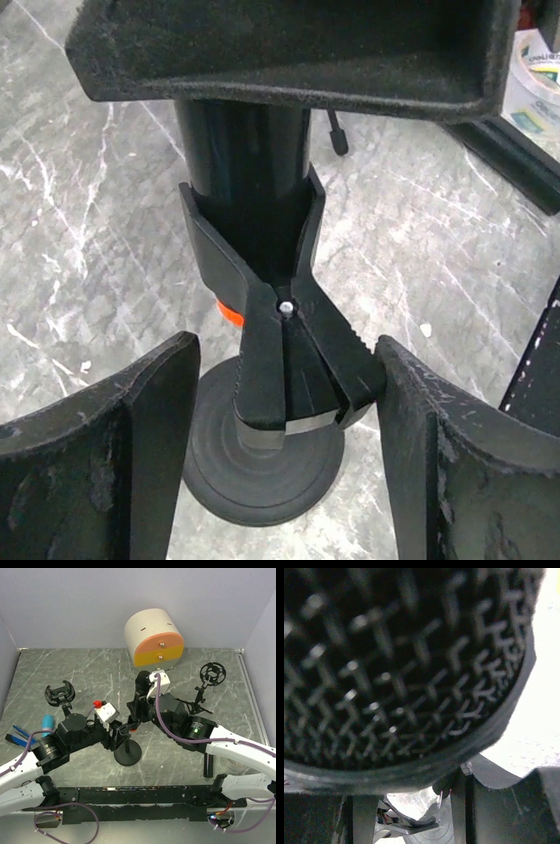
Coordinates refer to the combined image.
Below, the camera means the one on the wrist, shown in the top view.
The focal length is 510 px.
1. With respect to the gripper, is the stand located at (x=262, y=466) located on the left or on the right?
The stand located at (x=262, y=466)? left.
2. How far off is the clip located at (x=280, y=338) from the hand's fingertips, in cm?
Distance is 2.4 cm.
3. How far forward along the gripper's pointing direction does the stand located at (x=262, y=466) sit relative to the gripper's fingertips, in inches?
About 1.2 in.
